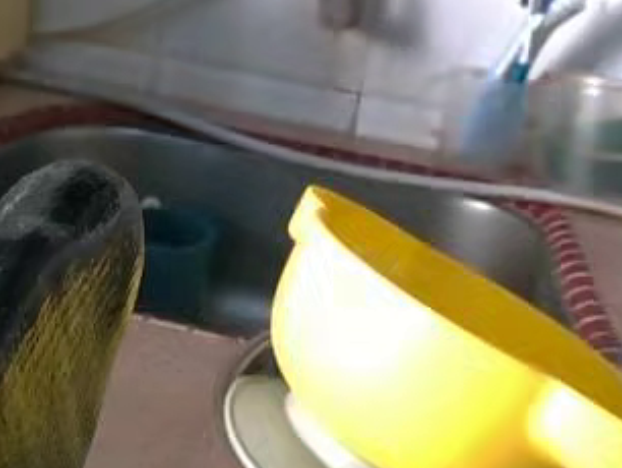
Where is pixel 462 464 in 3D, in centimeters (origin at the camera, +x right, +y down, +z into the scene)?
(3.8, 5.7, 21.0)

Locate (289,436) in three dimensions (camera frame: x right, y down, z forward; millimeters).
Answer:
(-6, 55, 234)

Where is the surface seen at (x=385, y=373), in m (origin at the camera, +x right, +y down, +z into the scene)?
(0.019, 0.035, 0.212)

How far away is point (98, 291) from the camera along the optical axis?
0.089m

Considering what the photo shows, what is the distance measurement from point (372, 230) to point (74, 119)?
437 mm

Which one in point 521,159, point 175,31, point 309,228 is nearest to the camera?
point 309,228

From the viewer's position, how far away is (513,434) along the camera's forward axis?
8.01 inches

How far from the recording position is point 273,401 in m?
0.243

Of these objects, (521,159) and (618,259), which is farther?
(521,159)

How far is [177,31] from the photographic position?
743mm

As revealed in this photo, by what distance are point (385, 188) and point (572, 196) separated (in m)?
0.145

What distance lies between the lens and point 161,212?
2.156 ft

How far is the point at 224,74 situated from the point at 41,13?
0.604 feet

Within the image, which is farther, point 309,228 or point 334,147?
point 334,147

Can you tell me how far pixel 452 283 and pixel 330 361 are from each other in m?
0.098

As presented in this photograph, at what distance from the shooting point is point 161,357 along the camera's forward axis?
13.20 inches

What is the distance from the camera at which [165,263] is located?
0.603 m

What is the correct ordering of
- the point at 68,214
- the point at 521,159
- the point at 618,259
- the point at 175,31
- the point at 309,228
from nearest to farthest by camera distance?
the point at 68,214 → the point at 309,228 → the point at 618,259 → the point at 521,159 → the point at 175,31

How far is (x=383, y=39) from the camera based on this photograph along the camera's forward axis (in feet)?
2.337

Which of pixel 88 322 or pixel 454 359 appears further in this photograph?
pixel 454 359

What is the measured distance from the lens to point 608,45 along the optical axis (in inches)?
26.76

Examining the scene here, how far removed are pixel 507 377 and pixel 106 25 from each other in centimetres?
64.2

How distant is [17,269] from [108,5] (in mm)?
725
